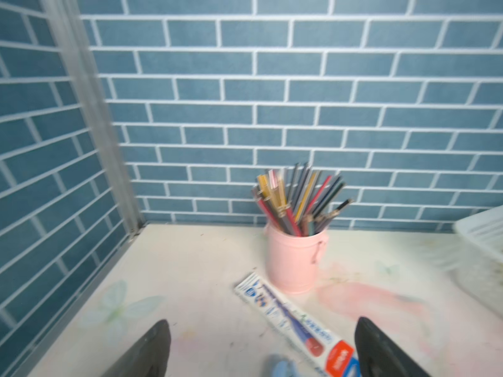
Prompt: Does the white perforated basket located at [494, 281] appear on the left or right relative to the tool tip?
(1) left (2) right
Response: 2

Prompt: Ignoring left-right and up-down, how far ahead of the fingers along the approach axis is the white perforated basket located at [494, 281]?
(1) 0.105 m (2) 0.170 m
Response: 2

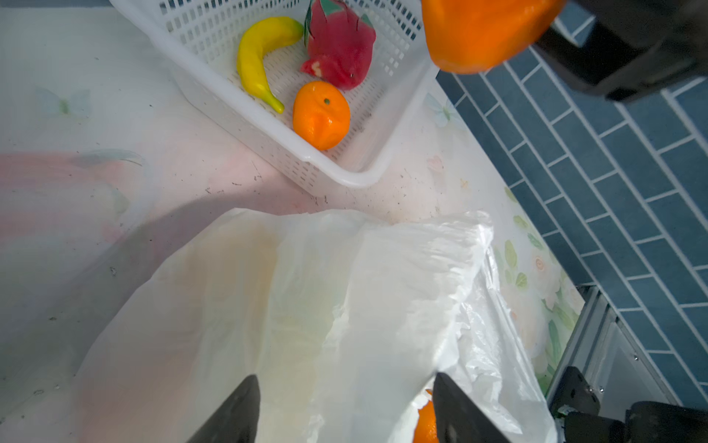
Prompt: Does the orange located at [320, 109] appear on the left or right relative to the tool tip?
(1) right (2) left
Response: 2

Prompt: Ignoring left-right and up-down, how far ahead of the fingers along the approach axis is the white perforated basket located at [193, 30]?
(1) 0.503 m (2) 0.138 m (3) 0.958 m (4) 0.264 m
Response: 4

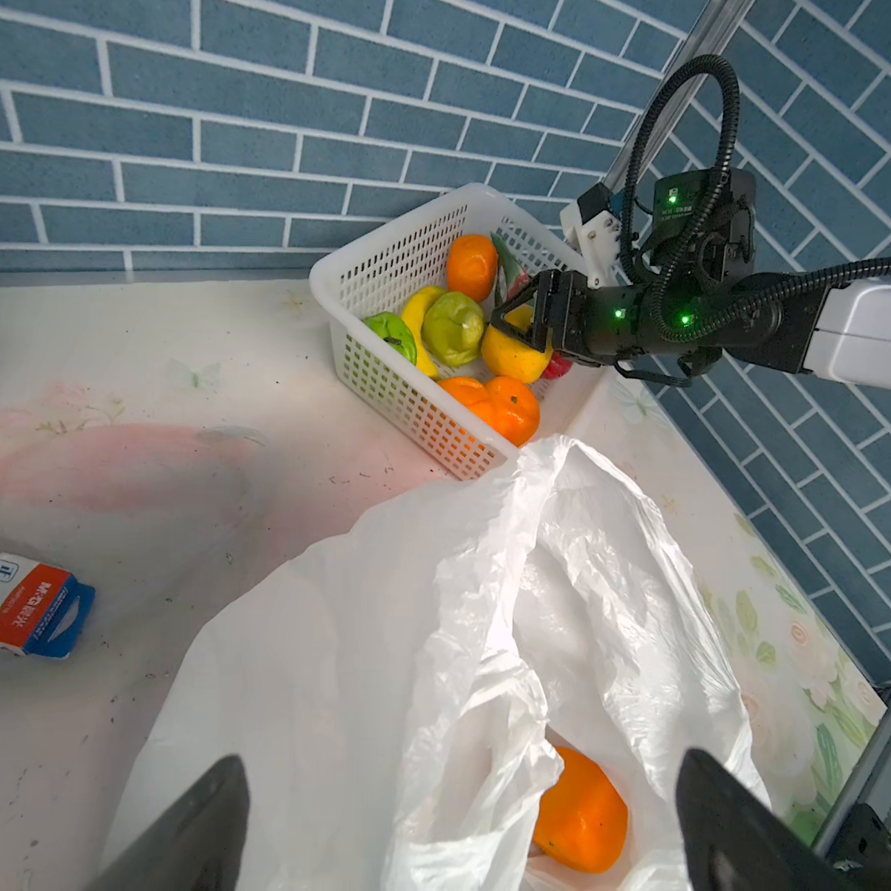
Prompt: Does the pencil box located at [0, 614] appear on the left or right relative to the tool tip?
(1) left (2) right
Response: 1

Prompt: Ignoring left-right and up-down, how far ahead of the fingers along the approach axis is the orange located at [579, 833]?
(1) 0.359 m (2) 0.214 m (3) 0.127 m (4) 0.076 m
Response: 3

